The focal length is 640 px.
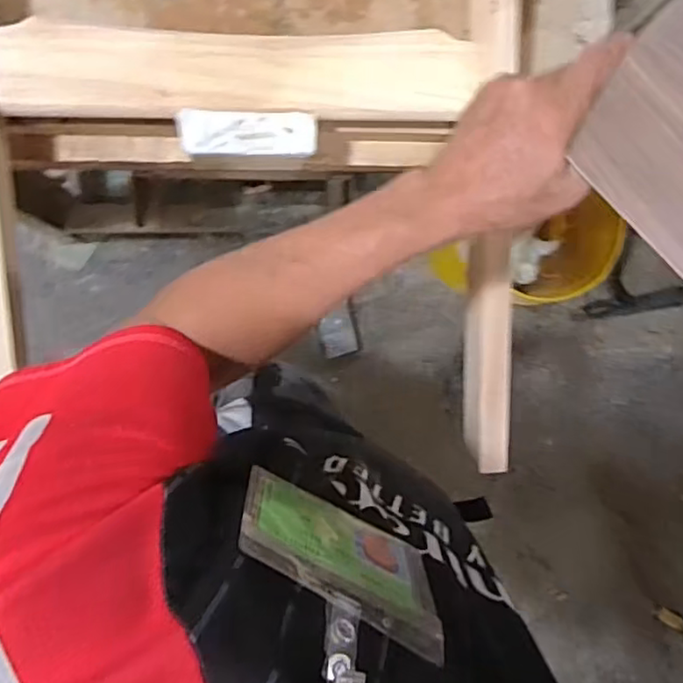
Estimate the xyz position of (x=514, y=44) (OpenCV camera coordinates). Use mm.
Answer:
(164, -283, 607)

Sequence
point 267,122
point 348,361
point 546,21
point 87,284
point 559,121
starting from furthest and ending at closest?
point 348,361
point 87,284
point 546,21
point 267,122
point 559,121

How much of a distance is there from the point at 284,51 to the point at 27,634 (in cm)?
52.5

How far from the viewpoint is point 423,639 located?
0.27 metres

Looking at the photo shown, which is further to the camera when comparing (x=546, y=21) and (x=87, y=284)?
(x=87, y=284)

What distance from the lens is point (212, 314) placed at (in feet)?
1.33

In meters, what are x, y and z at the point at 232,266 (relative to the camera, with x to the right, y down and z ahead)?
(-0.071, -0.049, 0.420)

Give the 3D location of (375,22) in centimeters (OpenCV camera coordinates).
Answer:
(3.5, -32.3, 64.9)

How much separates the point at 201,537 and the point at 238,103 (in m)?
0.45

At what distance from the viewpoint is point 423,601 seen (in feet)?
0.96

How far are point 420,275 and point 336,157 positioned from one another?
859mm

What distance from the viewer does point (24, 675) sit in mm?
193

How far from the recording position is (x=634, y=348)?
1.63m

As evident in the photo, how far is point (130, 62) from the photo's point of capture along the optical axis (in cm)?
56.3

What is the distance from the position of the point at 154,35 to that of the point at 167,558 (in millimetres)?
475

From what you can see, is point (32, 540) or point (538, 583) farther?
point (538, 583)

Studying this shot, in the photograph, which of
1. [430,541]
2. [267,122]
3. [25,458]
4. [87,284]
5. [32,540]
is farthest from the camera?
[87,284]

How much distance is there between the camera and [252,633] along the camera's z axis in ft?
0.75

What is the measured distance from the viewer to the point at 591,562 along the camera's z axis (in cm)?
159.2

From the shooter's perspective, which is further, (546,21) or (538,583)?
(538,583)

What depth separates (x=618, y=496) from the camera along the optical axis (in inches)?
62.57

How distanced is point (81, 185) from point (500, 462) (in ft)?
3.80

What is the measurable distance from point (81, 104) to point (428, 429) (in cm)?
116.1
